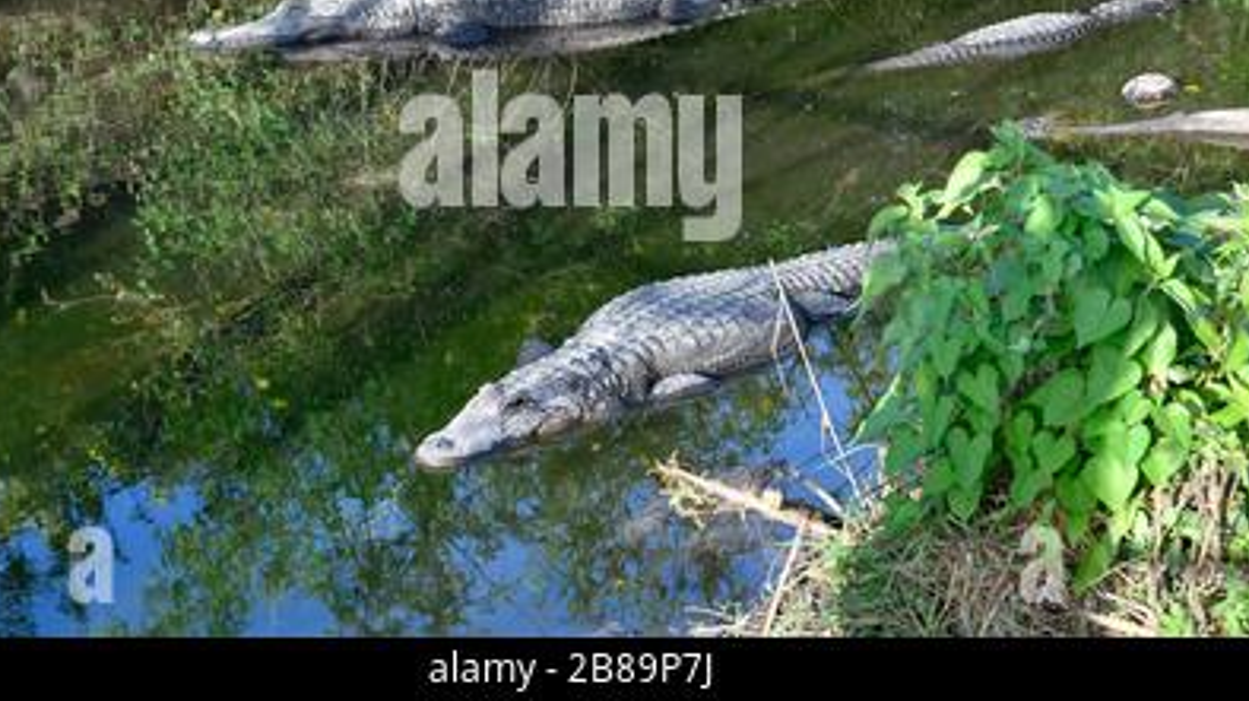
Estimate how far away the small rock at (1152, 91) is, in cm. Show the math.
Edge pixels: (1121, 96), (1177, 82)
Real size ~ 22.5 cm
Size in the image = sqrt((1177 - 1121)**2 + (96 - 82)**2) = 58 px
Focal length ~ 2230 px
Distance = focal length * real size / size in the image = 2230 * 22.5 / 58 = 865.1 cm
